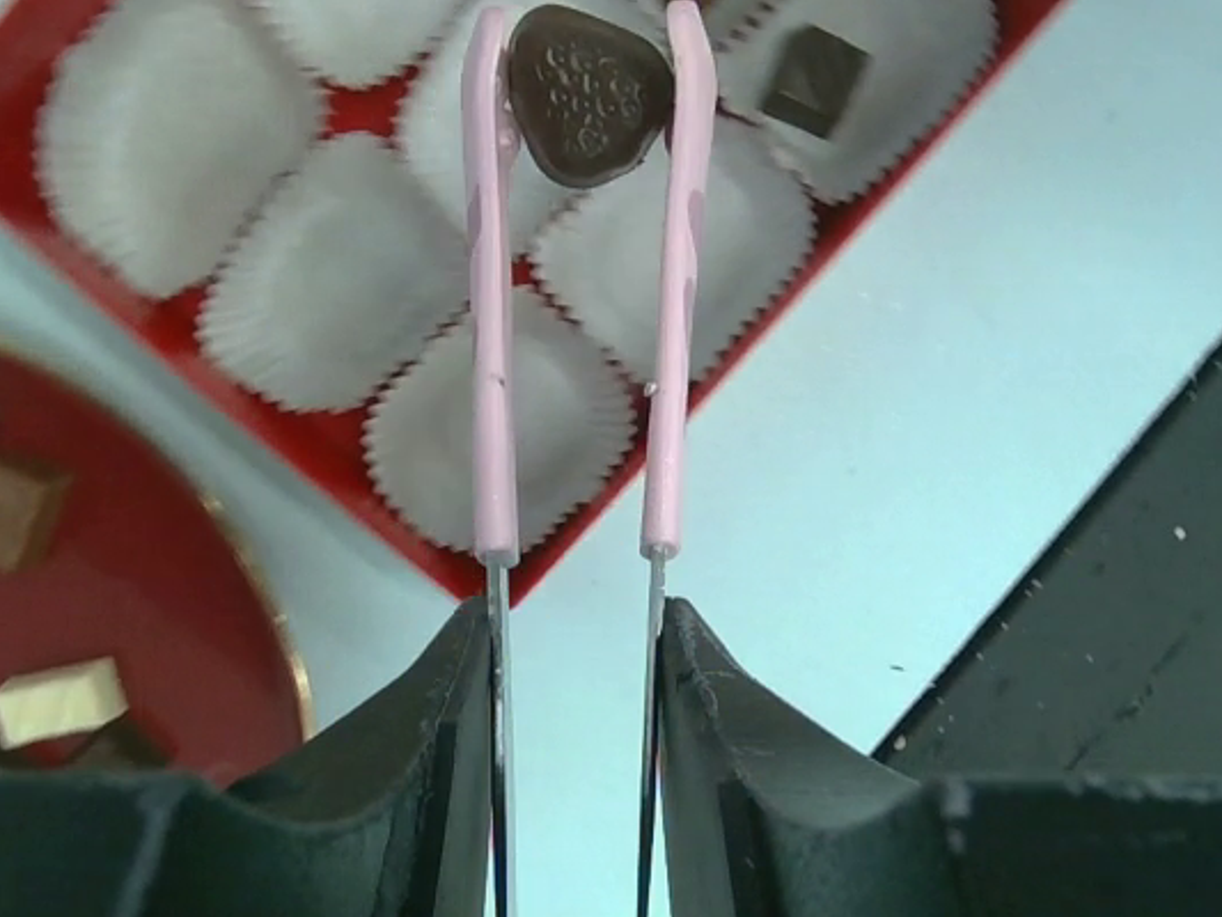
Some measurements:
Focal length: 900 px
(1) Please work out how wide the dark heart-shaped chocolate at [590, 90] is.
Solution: 2.9 cm
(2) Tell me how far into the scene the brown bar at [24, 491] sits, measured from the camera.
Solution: 28.1 cm
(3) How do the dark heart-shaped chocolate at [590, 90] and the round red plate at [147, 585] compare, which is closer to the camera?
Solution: the dark heart-shaped chocolate
